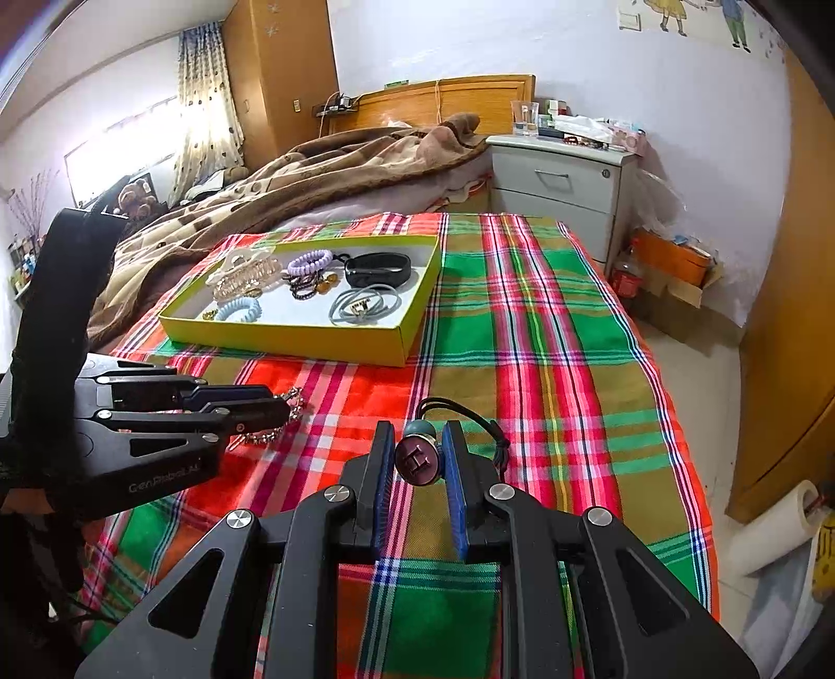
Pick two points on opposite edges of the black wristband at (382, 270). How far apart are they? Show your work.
Actual size: about 6.3 cm
Edges: (344, 270), (411, 270)
Apparent size = 411 - 344 = 67 px
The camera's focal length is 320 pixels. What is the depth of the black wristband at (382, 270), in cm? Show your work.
Depth = focal length * actual size / apparent size = 320 * 6.3 / 67 = 30.1 cm
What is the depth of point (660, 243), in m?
0.76
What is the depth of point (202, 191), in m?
1.81
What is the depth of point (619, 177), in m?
0.61
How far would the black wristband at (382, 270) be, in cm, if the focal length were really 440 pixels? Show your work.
Depth = focal length * actual size / apparent size = 440 * 6.3 / 67 = 41.4 cm
